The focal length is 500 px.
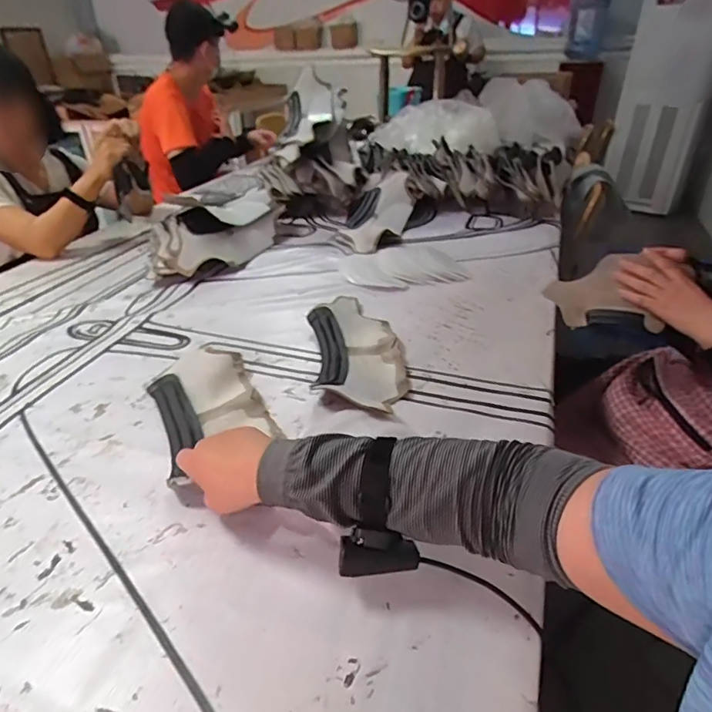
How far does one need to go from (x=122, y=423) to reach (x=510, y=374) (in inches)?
22.08

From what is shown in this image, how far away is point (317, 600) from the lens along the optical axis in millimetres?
459

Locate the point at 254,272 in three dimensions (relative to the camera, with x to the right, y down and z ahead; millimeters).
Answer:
(-230, -190, 1143)

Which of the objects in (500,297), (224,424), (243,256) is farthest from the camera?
(243,256)

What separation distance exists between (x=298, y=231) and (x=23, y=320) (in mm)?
713

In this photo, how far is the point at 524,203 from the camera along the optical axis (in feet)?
4.750

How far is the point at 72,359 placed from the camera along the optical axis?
0.845 m

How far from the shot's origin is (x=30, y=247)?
1289mm

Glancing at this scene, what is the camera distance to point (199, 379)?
29.08 inches

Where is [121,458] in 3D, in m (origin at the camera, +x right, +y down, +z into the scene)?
(-0.293, 0.129, 0.628)

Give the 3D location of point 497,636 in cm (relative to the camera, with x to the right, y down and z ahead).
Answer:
(12.1, 23.9, 42.8)

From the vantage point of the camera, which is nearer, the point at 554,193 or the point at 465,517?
the point at 465,517

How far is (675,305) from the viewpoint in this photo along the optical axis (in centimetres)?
77.1

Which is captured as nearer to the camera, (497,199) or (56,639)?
(56,639)

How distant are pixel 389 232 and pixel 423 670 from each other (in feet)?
3.307

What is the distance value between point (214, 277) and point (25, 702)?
2.753ft

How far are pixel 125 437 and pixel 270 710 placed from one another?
0.403 metres

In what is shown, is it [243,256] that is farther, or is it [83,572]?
[243,256]

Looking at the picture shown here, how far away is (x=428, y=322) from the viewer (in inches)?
36.12

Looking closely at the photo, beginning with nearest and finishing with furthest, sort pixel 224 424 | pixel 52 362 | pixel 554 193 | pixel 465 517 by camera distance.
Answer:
pixel 465 517 < pixel 224 424 < pixel 52 362 < pixel 554 193

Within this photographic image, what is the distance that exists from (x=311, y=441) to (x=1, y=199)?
1281 mm

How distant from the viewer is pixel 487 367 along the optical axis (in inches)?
30.45

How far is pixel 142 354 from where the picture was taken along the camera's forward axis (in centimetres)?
84.8
